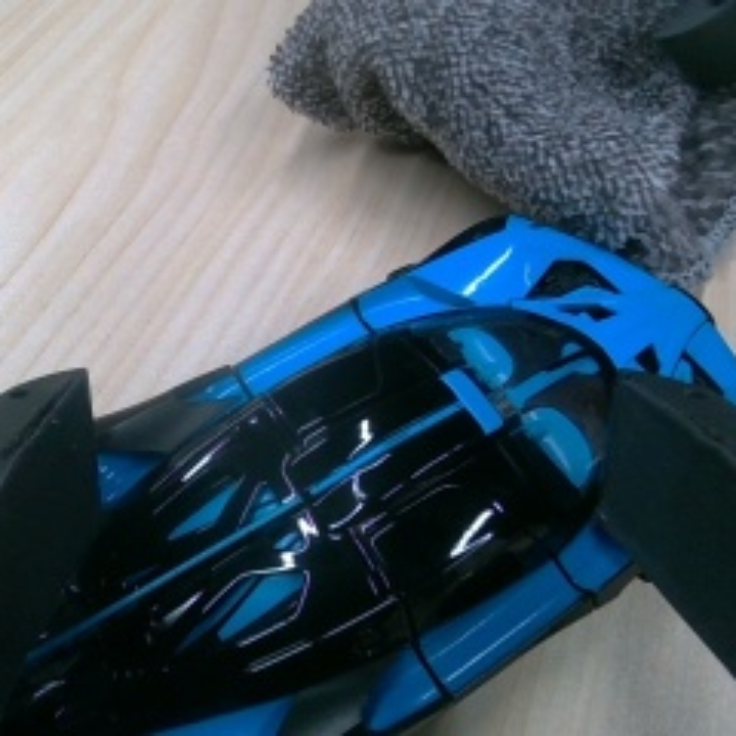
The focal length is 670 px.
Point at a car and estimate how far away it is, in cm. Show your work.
Position in the image: (351, 544)
Edge pixels: (273, 347), (452, 700)
Apparent size = √((452 - 273)² + (700 - 347)²) = 396 px
Physical size ≈ 5.3 cm
Depth = focal length × physical size / apparent size = 670 × 5.3 / 396 = 9.0 cm
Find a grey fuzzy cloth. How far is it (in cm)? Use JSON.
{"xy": [535, 84], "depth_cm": 14.3}
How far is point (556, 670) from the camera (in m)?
0.11
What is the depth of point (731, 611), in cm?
6.7
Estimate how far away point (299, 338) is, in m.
0.10
